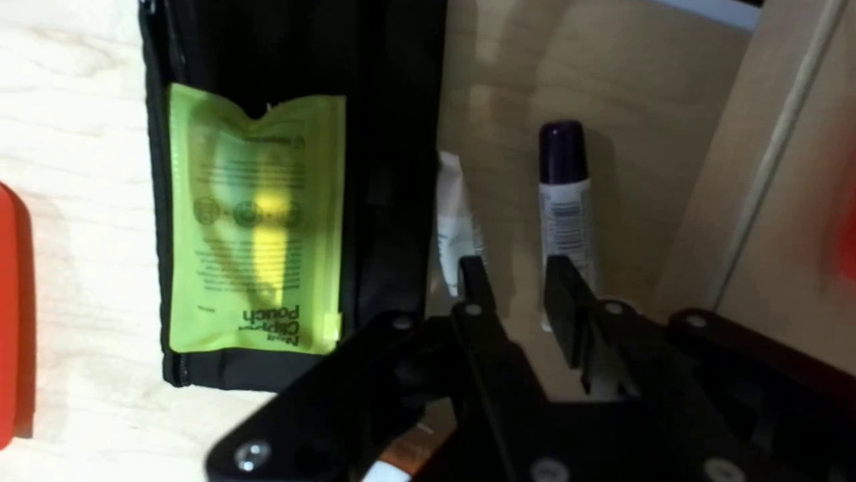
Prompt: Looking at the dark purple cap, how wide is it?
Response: My estimate is 1.6 cm.

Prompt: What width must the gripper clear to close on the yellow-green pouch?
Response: 5.8 cm wide.

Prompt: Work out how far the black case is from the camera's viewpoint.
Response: Maybe 18.6 cm.

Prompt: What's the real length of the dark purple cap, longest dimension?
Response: Around 2.3 cm long.

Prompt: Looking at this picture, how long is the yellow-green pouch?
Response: Approximately 8.4 cm.

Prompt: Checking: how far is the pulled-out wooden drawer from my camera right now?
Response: It's roughly 13.3 cm from the lens.

